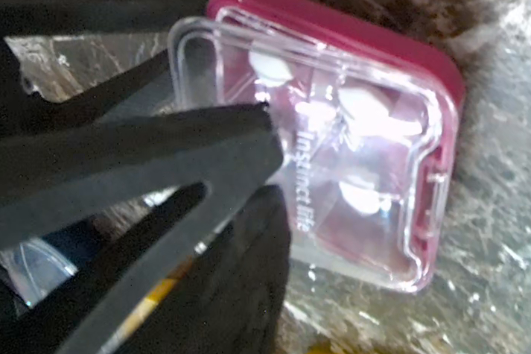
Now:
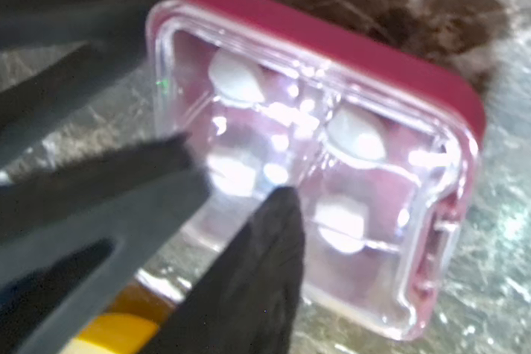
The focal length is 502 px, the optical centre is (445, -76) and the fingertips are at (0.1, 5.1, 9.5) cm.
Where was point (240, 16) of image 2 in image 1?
[270, 8]
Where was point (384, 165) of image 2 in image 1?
[387, 133]
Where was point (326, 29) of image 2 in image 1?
[340, 17]
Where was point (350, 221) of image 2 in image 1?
[364, 187]
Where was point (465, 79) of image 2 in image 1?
[455, 58]
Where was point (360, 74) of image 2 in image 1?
[362, 54]
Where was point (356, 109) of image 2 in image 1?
[363, 83]
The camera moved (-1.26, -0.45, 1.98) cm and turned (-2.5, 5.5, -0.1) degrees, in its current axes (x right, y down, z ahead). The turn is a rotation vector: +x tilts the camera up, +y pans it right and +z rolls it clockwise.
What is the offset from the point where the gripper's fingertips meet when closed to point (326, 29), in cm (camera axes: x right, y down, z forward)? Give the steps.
Match in image 1: (340, 17)
Lens distortion: small
With the camera's turn undone = (340, 17) rotated by (2.5, -5.5, 0.1) degrees = (289, -4)
Disparity in x = 289 − 326 = -37 px
Pixels from centre = 289 − 445 = -156 px
Depth = (focal length × move right − pixels from centre × move ahead) ÷ disparity = (502 × (-1.26) − (-156) × 1.98) ÷ (-37) = (-632.52 − (-308.88)) ÷ (-37) = -323.64 ÷ (-37) = 8.7 cm
Right of the camera = (x − centre x) × depth ÷ focal length = (326 − 445) × 8.7 ÷ 502 = -2.1 cm
Down from the camera = (y − centre y) × depth ÷ focal length = (29 − (-76)) × 8.7 ÷ 502 = 1.8 cm
Offset = (right, down, depth) − fingertips = (-2.1, 1.8, 8.7) − (0.1, 5.1, 9.5) = (-2.2, -3.3, -0.8) cm
If I closed now, would that point be between the fingertips? no
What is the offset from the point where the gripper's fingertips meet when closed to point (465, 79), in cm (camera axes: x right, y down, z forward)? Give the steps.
Match in image 1: (455, 58)
Lens distortion: small
With the camera's turn undone = (455, 58) rotated by (2.5, -5.5, 0.1) degrees = (407, 35)
Disparity in x = 407 − 465 = -58 px
Pixels from centre = 407 − 445 = -38 px
Depth = (focal length × move right − pixels from centre × move ahead) ÷ disparity = (502 × (-1.26) − (-38) × 1.98) ÷ (-58) = (-632.52 − (-75.24)) ÷ (-58) = -557.28 ÷ (-58) = 9.6 cm
Right of the camera ≈ 0.4 cm
Down from the camera ≈ 2.8 cm
Offset = (right, down, depth) − fingertips = (0.4, 2.8, 9.6) − (0.1, 5.1, 9.5) = (0.3, -2.3, 0.1) cm
If I closed now, would that point be between the fingertips? no
